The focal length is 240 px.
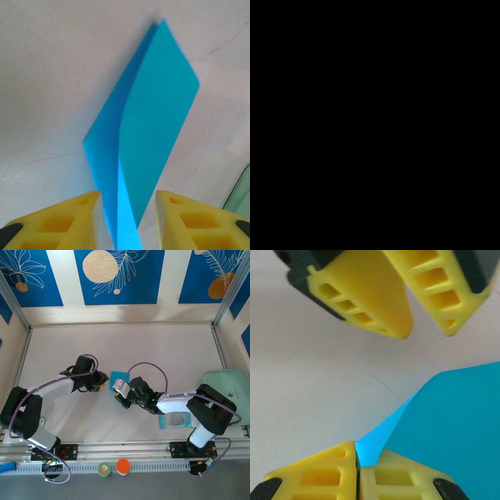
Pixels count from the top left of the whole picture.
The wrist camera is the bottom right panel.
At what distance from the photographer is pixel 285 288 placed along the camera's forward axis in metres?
0.220

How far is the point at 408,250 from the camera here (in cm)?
7.3

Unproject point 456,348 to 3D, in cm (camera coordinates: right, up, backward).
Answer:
(6.9, 2.2, -20.5)

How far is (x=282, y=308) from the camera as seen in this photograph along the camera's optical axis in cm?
20.7

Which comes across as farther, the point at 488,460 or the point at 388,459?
the point at 488,460

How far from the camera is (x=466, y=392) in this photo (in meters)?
0.181

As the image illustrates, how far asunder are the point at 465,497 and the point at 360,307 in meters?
0.086

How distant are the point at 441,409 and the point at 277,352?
13.4 centimetres

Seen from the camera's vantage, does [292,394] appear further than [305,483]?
Yes

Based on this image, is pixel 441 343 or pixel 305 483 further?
pixel 441 343

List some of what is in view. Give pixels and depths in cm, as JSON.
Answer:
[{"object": "paper", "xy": [463, 423], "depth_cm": 16.8}]

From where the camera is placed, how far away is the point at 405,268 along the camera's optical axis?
7.9 cm

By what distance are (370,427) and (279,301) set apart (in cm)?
14.5

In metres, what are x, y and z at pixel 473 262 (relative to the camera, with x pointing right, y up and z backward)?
(0.029, 0.033, -0.070)

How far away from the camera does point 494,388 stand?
18.5 cm

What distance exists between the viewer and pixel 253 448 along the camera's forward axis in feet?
0.481

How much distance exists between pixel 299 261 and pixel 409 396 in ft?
0.392

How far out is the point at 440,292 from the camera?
8.5 cm
